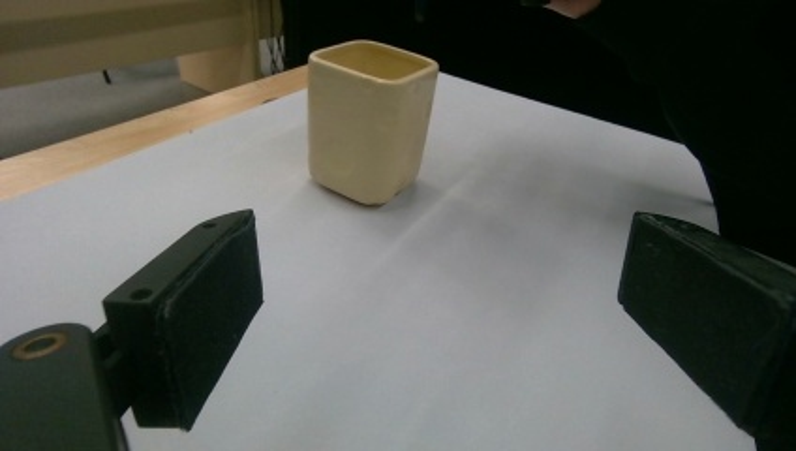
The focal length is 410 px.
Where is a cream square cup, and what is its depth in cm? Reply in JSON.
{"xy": [370, 123], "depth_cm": 29.7}
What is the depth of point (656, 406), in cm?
23.6
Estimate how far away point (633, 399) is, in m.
0.24
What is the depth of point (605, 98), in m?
0.88
